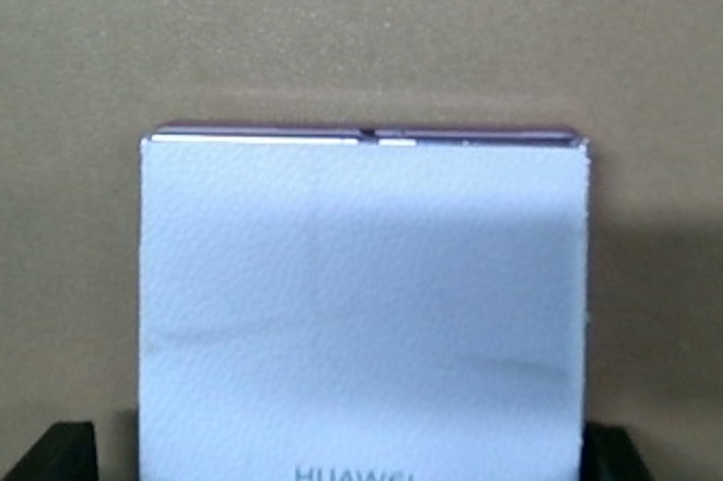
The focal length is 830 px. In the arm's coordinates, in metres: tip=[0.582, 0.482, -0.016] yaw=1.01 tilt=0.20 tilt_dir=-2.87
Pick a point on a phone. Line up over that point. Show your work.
Phone: at (364, 379)
Where the gripper would land: (348, 447)
Offset right in the image ≈ 0.010 m
Offset up in the image ≈ 0.022 m
Image right, in the arm's axes = (cos(yaw), sin(yaw)) = (cos(1.01), sin(1.01)) = (0.532, 0.847)
Image up, in the arm's axes = (-sin(yaw), cos(yaw)) = (-0.847, 0.532)
Move = offset right * image right + offset up * image up = 0.010 * (0.532, 0.847) + 0.022 * (-0.847, 0.532) = (-0.013, 0.020) m
Target = tip + move = (0.582, 0.482) + (-0.013, 0.020) = (0.569, 0.502) m
Distance to move = sqrt((-0.013)^2 + 0.020^2) = 0.024 m
Already lined up (within 0.02 m)? 0.024 >= 0.02, so no
